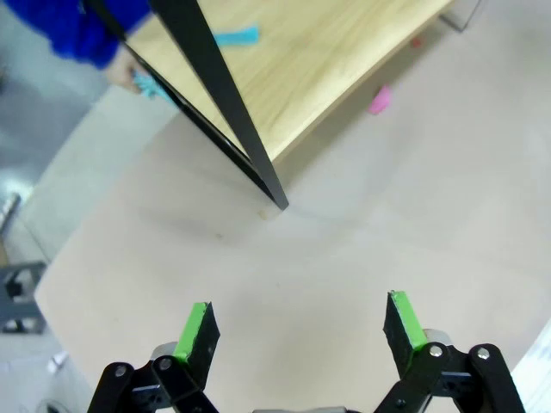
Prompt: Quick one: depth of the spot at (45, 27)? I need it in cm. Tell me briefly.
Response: Relative to the camera, the spot at (45, 27) sits at a depth of 36.4 centimeters.

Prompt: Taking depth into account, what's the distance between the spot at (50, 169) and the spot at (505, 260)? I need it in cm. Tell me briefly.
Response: The distance separating the spot at (50, 169) and the spot at (505, 260) is roughly 202.4 centimeters.

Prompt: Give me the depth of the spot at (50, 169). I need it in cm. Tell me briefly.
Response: Looking through the camera, the spot at (50, 169) is about 148.6 centimeters away.

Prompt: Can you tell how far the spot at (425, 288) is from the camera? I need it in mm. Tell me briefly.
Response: The spot at (425, 288) appears at a camera distance of 339 millimeters.

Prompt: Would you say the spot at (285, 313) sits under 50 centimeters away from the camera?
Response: Yes.

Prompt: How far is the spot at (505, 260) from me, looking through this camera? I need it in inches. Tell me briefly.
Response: The camera is separated from the spot at (505, 260) by 12.9 inches.

